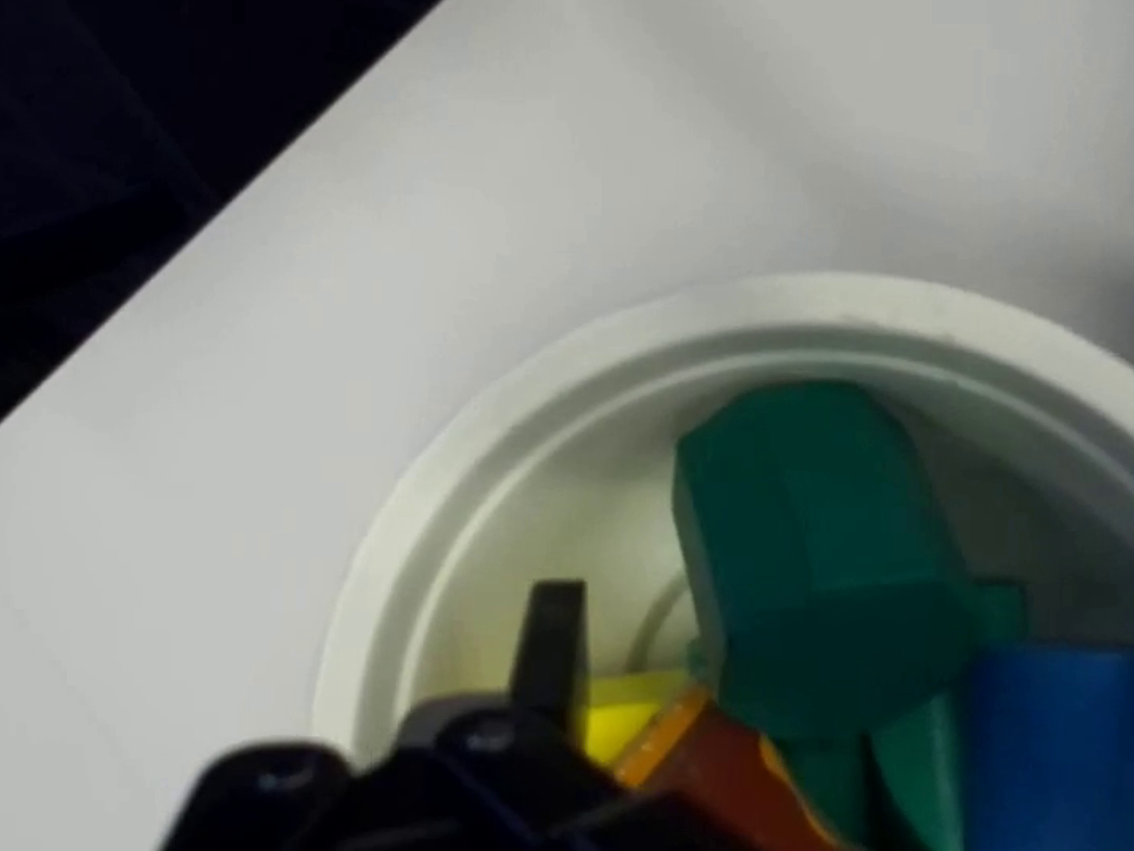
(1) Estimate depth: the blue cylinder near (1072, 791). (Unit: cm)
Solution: Maybe 15.6 cm.
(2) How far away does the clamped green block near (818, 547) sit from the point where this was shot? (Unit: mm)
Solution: 156 mm, roughly.
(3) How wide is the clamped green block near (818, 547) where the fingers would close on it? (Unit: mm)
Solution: 37 mm or so.
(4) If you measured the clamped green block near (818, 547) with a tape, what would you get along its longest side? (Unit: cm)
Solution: Somewhere around 5.2 cm.
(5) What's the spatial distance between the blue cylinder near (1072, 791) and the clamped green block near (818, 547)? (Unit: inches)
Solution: ~1.9 in
